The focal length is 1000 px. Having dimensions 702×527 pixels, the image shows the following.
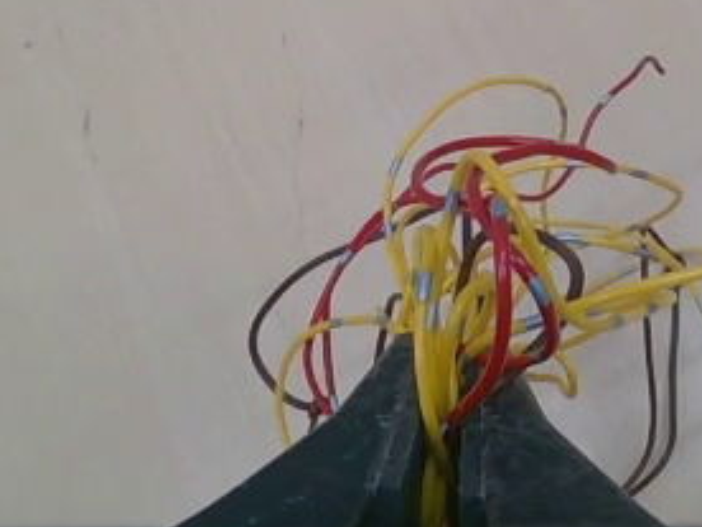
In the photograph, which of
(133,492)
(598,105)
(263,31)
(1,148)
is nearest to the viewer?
(598,105)

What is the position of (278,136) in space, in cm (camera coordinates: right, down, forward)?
(-2.3, -4.2, 33.7)

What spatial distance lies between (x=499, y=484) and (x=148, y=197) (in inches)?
10.81

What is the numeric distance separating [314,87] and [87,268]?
9.7cm

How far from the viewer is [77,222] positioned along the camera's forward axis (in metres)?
0.354

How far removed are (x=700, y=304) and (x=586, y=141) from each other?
62 millimetres

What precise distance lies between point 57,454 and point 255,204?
0.335 ft

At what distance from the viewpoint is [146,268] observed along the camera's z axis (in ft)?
1.120

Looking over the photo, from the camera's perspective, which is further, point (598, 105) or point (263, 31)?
point (263, 31)

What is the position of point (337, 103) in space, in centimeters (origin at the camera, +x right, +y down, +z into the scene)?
(-0.4, -5.3, 33.3)

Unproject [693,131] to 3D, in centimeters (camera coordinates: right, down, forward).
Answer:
(10.4, -4.0, 29.2)

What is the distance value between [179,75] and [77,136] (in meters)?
0.042

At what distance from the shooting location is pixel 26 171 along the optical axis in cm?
36.6

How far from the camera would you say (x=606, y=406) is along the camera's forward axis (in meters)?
0.283

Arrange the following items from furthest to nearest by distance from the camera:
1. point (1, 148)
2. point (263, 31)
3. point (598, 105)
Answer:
1. point (1, 148)
2. point (263, 31)
3. point (598, 105)

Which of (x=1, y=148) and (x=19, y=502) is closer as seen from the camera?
(x=19, y=502)

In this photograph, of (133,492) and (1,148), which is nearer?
(133,492)

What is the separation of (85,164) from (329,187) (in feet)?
0.297

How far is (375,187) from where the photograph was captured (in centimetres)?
32.1

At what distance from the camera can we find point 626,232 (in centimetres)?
28.6

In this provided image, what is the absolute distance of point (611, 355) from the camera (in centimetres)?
28.5

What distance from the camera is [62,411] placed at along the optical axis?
0.339 metres

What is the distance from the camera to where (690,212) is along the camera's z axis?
0.941ft
